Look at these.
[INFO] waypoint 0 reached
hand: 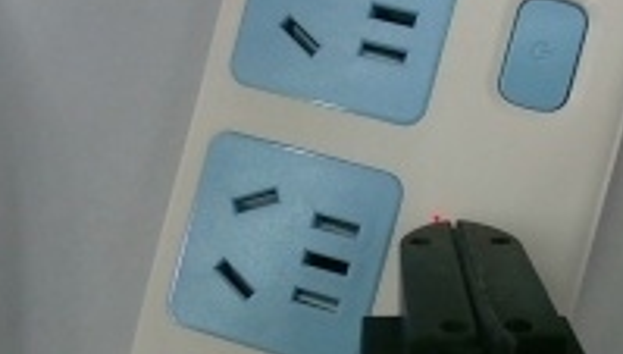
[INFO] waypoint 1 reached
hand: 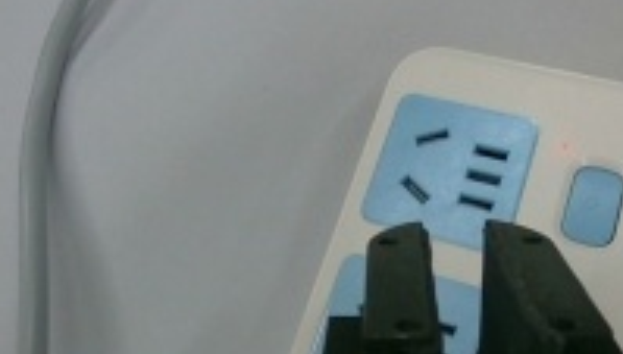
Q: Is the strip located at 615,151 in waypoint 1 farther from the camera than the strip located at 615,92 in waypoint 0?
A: yes
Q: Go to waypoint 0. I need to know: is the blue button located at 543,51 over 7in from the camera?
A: no
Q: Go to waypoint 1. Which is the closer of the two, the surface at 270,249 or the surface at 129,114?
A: the surface at 270,249
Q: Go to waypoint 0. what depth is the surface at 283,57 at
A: 4.8in
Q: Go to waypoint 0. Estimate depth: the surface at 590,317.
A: 5.1in
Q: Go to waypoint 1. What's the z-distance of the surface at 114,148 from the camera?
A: 8.7in
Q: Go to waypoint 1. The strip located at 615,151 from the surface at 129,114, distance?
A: 5.8in
